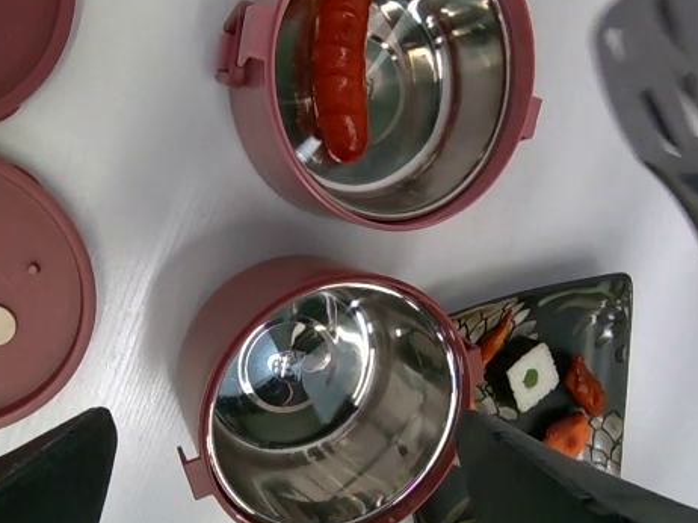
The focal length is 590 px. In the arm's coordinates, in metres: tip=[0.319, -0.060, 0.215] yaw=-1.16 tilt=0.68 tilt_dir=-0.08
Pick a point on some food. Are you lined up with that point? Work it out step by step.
Food: pixel (340, 91)
Spot straight below the gripper: (165, 289)
Gap right in the image: about 0.092 m
Gap up in the image: about 0.105 m
Image right, in the arm's axes = (cos(yaw), sin(yaw)) = (cos(-1.16), sin(-1.16)) = (0.399, -0.917)
Image up, in the arm's axes = (-sin(yaw), cos(yaw)) = (0.917, 0.399)
Move = gap right * image right + gap up * image up = 0.092 * (0.399, -0.917) + 0.105 * (0.917, 0.399) = (0.133, -0.042) m
Target = tip + move = (0.319, -0.060) + (0.133, -0.042) = (0.452, -0.102) m
Length of the move = sqrt(0.133^2 + (-0.042)^2) = 0.139 m
Lined up (within 0.02 m)? 0.139 >= 0.02, so no
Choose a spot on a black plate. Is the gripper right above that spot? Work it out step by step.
Black plate: pixel (582, 318)
Spot straight below the gripper: (165, 289)
Gap right in the image: about 0.290 m
Gap up in the image: about -0.033 m
Image right, in the arm's axes = (cos(yaw), sin(yaw)) = (cos(-1.16), sin(-1.16)) = (0.399, -0.917)
Image up, in the arm's axes = (-sin(yaw), cos(yaw)) = (0.917, 0.399)
Move = gap right * image right + gap up * image up = 0.290 * (0.399, -0.917) + (-0.033) * (0.917, 0.399) = (0.085, -0.279) m
Target = tip + move = (0.319, -0.060) + (0.085, -0.279) = (0.404, -0.339) m
Length of the move = sqrt(0.085^2 + (-0.279)^2) = 0.292 m
Lined up (within 0.02 m)? 0.292 >= 0.02, so no
